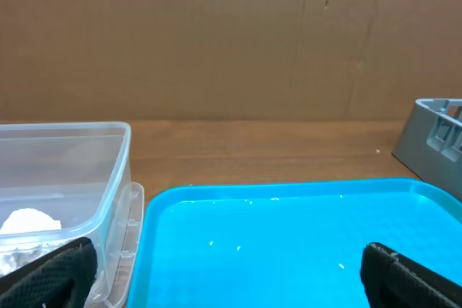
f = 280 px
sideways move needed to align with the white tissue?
7.9 in left
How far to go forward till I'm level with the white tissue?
5.7 in
